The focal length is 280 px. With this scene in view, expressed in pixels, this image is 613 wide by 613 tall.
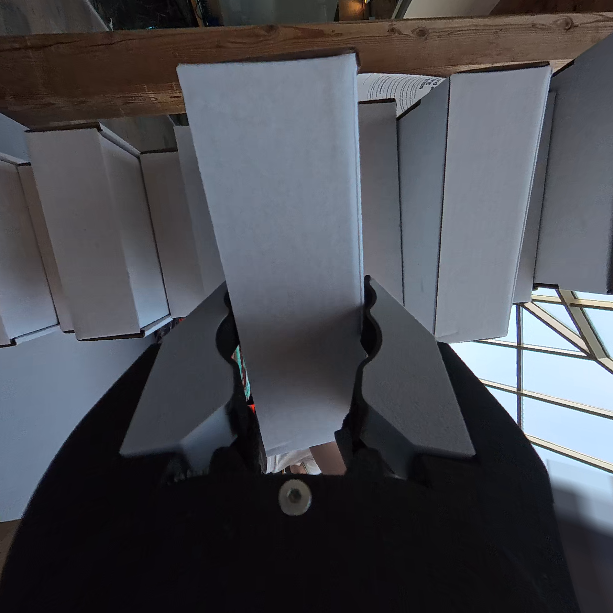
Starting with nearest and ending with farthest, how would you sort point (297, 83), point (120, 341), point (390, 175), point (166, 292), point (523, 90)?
point (297, 83) → point (523, 90) → point (390, 175) → point (166, 292) → point (120, 341)

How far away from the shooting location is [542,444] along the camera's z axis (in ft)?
15.815

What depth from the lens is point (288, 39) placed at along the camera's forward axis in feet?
3.030

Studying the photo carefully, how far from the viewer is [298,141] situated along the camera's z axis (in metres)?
0.084

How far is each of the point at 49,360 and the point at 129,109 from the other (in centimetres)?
101.5

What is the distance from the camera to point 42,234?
251 mm

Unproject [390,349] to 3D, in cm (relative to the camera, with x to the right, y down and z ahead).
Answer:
(2.6, 1.3, 8.8)

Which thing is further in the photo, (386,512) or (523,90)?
(523,90)

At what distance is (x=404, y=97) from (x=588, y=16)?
69.1 centimetres

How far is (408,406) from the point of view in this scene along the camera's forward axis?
71 millimetres

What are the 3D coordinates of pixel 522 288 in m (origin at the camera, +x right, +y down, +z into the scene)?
(0.176, -0.015, 0.229)

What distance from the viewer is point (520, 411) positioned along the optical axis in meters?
5.019

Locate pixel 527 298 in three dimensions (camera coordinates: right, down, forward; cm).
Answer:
(18.2, -0.7, 23.1)

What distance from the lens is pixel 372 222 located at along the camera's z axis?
0.698ft

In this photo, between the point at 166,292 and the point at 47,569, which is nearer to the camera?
the point at 47,569

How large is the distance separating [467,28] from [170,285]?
1389mm

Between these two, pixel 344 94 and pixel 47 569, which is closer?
pixel 47 569

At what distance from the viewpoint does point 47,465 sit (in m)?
0.415

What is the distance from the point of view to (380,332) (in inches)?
3.74

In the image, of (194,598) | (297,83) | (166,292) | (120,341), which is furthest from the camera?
(120,341)

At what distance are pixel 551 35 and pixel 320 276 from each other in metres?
1.608

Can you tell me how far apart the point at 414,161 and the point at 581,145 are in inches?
4.31

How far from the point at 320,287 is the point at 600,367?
5861 millimetres
